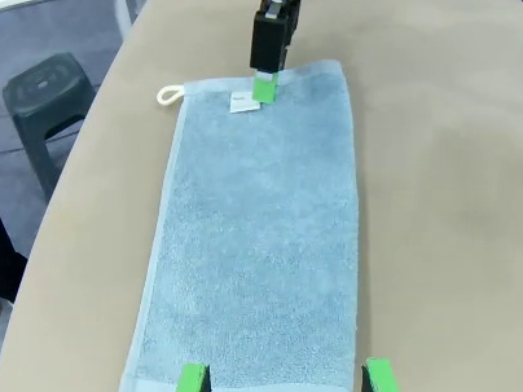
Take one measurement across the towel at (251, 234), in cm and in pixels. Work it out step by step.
Actual size ≈ 17.2 cm
Opposite edges: (157, 227), (356, 242)
Apparent size = √((356 − 157)² + (242 − 227)²) = 200 px
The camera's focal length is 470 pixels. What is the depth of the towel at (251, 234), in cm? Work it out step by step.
Depth = focal length × actual size / apparent size = 470 × 17.2 / 200 = 40.4 cm
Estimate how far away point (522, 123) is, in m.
0.467
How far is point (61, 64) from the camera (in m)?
1.300
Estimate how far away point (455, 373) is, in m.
0.331
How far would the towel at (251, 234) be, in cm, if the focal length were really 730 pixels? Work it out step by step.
Depth = focal length × actual size / apparent size = 730 × 17.2 / 200 = 62.8 cm
